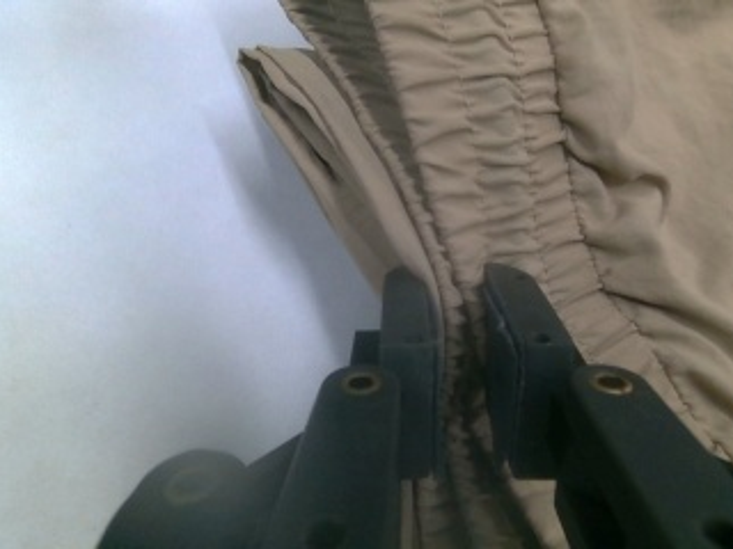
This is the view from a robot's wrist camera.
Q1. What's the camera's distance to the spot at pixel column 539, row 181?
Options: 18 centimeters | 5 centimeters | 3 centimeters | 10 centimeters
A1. 10 centimeters

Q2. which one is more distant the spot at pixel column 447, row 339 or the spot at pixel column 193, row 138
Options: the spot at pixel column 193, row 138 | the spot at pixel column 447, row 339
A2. the spot at pixel column 193, row 138

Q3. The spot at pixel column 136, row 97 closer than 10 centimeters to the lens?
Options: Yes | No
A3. No

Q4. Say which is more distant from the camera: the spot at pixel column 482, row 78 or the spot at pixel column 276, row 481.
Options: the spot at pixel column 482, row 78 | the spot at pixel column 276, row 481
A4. the spot at pixel column 482, row 78

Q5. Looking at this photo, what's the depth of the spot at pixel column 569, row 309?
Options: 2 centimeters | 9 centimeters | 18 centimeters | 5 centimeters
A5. 9 centimeters

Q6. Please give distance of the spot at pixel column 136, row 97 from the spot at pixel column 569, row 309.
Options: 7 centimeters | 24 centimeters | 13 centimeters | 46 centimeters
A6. 13 centimeters

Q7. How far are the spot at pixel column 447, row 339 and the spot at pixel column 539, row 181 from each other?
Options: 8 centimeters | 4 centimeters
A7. 4 centimeters

